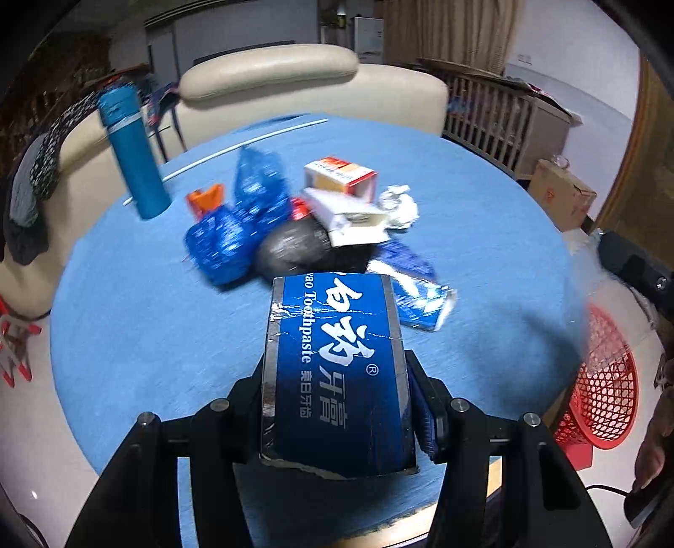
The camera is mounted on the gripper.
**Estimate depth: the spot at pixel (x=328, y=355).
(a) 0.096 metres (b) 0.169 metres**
(a)

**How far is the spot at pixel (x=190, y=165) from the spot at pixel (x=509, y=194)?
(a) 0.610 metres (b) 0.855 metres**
(a)

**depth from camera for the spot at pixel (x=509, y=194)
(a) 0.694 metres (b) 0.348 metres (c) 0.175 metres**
(b)

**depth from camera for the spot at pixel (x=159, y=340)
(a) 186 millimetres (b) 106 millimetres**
(a)

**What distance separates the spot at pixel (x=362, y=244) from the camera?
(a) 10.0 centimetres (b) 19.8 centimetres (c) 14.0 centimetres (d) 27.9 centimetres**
(b)

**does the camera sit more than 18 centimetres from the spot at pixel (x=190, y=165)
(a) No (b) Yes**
(b)

